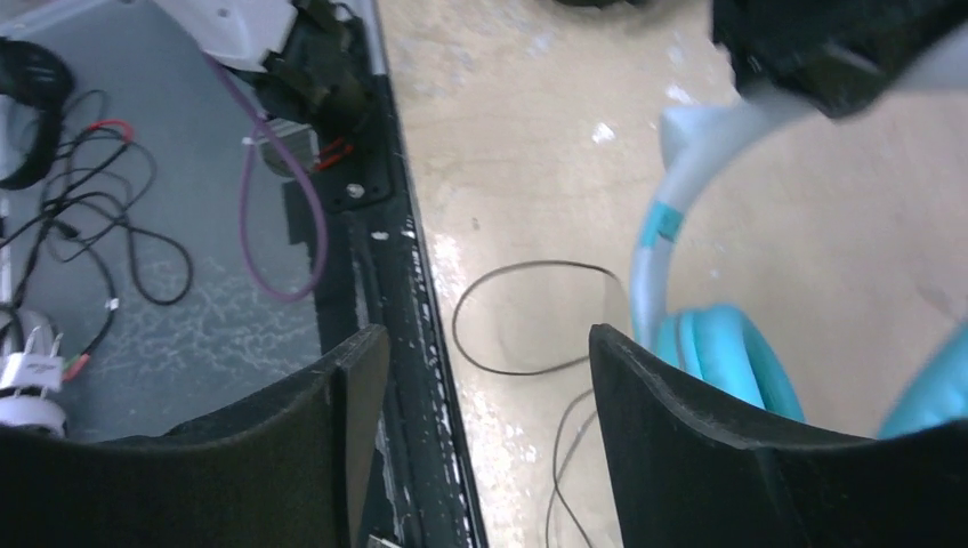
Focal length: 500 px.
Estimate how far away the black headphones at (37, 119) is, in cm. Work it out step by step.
Actual span ≈ 15.5 cm
Endpoints: (37, 45), (37, 182)
Span in the image = 182 - 45 = 137 px
Distance = focal length · actual span / span in the image = 500 · 15.5 / 137 = 56.6 cm
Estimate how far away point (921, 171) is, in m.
0.367
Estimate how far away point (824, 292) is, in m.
0.372
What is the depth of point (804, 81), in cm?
17.9
